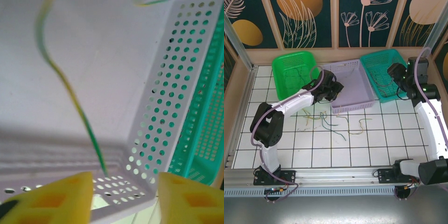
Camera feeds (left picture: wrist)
How much more forward travel do the fingers need to be level with the lilac basket at pixel [114, 60] in meters? Reply in plain English. 0.18m or so.
In this wrist-cam shot, is the lilac basket at pixel [114, 60] on the left or the right side of the fingers? Reply in plain English. Left for the lilac basket at pixel [114, 60].
